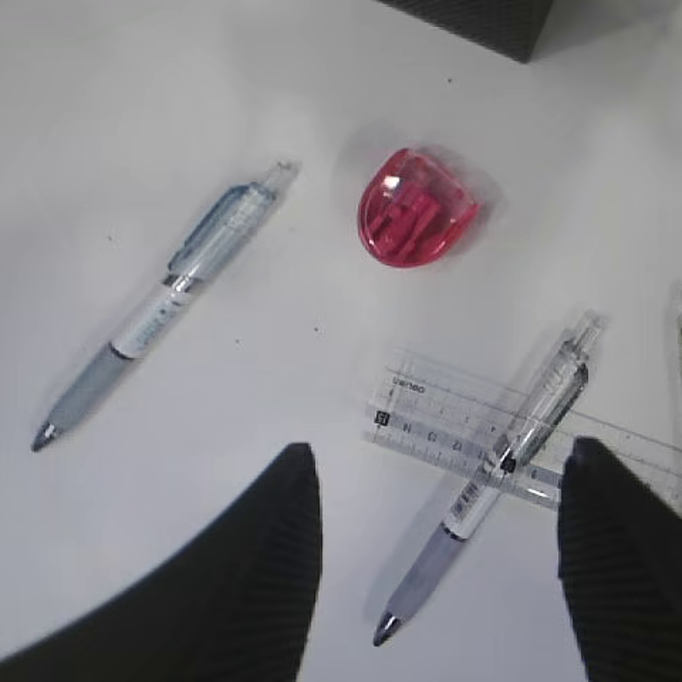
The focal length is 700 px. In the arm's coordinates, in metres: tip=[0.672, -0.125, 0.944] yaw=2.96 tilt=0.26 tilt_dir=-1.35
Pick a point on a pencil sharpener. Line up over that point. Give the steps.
Pencil sharpener: pixel (418, 209)
Spot straight below the gripper: (467, 310)
Gap right in the picture: about -0.018 m
Gap up in the picture: about 0.038 m
Picture right, in the arm's axes = (cos(yaw), sin(yaw)) = (cos(2.96), sin(2.96)) = (-0.984, 0.181)
Picture up, in the arm's axes = (-sin(yaw), cos(yaw)) = (-0.181, -0.984)
Move = gap right * picture right + gap up * picture up = -0.018 * (-0.984, 0.181) + 0.038 * (-0.181, -0.984) = (0.011, -0.041) m
Target = tip + move = (0.672, -0.125) + (0.011, -0.041) = (0.683, -0.166) m
Distance to move = sqrt(0.011^2 + (-0.041)^2) = 0.042 m
Lined up before the move (within 0.02 m)? 0.042 >= 0.02, so no
